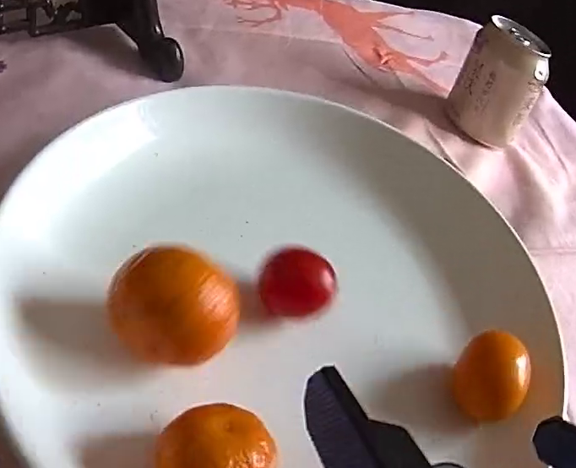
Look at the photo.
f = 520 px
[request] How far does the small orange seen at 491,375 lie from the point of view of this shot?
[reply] ~0.198 metres.
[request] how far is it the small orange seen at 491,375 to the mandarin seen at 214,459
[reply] ~0.121 metres.
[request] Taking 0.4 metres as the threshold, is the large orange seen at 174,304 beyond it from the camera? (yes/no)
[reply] No.
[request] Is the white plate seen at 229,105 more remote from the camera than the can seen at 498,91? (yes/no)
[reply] No.
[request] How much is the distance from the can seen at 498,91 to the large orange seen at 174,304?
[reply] ~0.307 metres.
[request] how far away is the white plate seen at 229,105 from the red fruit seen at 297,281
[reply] ~0.115 metres.
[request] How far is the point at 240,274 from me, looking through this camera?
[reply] ~0.231 metres.
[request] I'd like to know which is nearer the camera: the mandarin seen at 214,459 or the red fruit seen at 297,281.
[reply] The mandarin.
